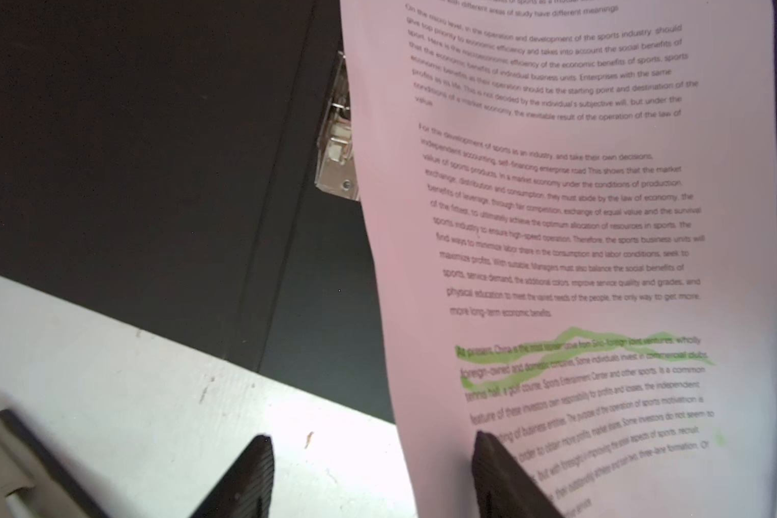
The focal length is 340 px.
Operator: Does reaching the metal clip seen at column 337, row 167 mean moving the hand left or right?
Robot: left
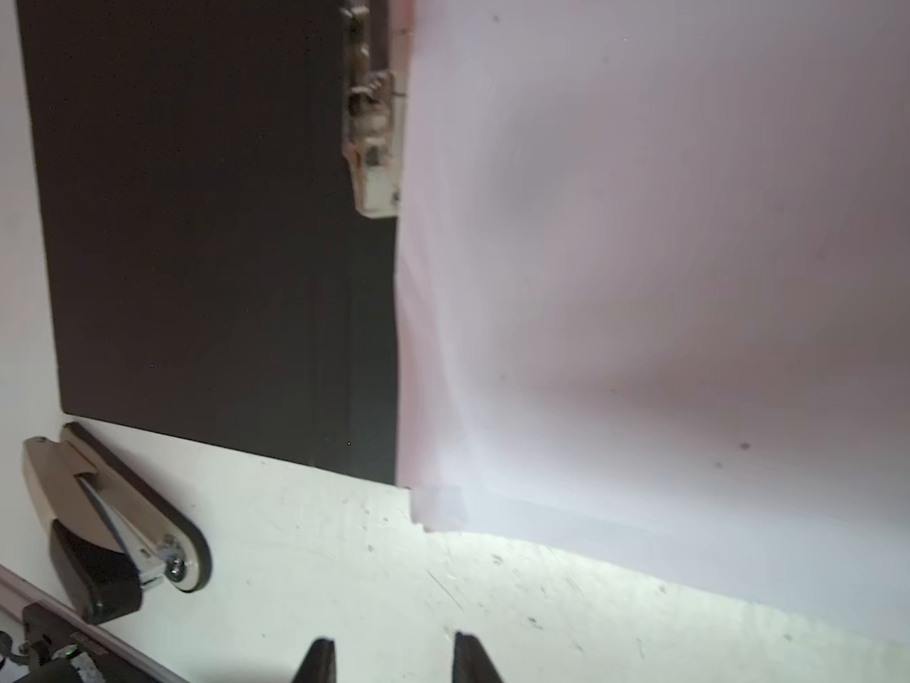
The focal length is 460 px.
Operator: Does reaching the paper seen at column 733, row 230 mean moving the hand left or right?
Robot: right
